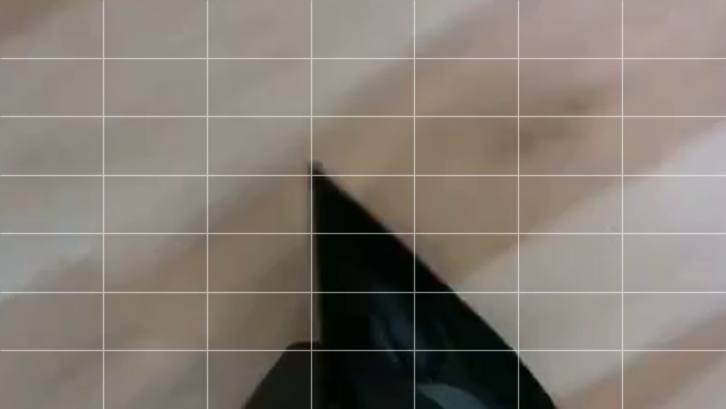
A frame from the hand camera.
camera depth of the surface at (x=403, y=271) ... 10.8 centimetres
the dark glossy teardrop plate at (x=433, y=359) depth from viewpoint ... 11.2 centimetres
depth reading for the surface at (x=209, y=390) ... 11.1 centimetres
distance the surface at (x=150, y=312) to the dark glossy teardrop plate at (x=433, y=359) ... 5.0 centimetres
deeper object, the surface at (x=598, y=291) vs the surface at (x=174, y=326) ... the surface at (x=598, y=291)
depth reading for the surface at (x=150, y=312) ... 9.9 centimetres
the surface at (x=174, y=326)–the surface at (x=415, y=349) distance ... 4.2 centimetres
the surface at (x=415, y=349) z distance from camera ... 11.0 centimetres
